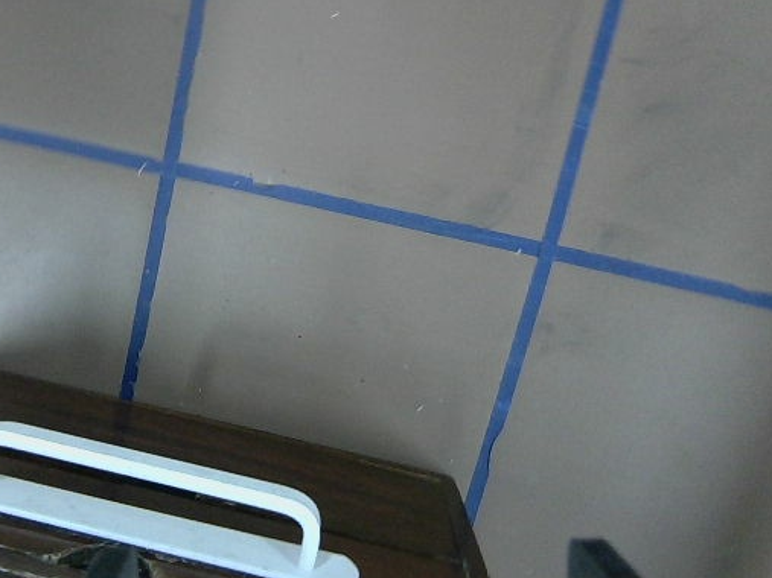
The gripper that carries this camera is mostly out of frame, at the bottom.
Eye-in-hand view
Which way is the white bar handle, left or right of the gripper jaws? left
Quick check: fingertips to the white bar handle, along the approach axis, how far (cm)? 15.0 cm
